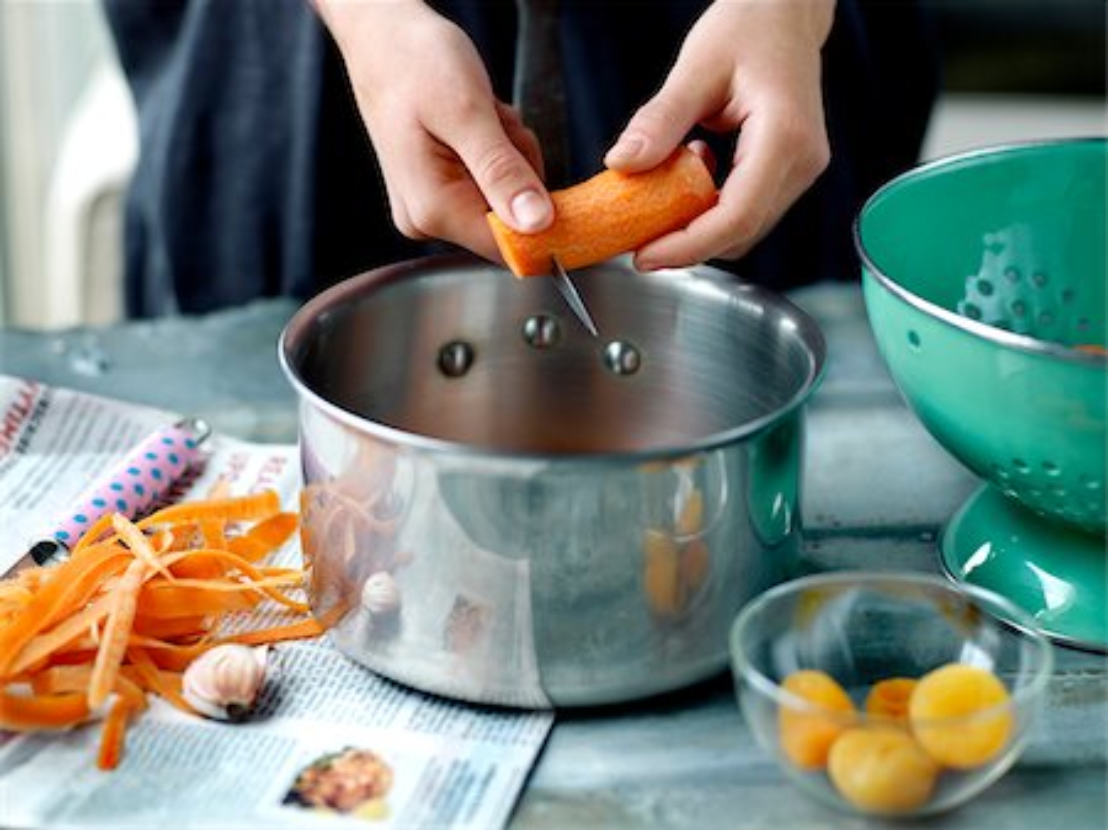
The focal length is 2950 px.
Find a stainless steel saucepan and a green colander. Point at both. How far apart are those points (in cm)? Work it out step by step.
Stainless steel saucepan: at (547, 474), depth ≈ 100.6 cm
Green colander: at (1008, 360), depth ≈ 104.7 cm
Difference across the image ≈ 16.8 cm
Depth difference = 104.7 - 100.6 = 4.1 cm
Straight-line distance = √(difference across the image² + depth difference²) = √(16.8² + 4.1²) = 17.3 cm
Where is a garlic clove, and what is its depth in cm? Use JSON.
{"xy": [225, 680], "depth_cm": 105.6}
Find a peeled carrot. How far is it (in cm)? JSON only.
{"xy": [611, 215], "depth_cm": 110.4}
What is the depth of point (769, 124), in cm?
112.4
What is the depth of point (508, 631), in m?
1.035
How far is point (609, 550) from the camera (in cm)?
102.2
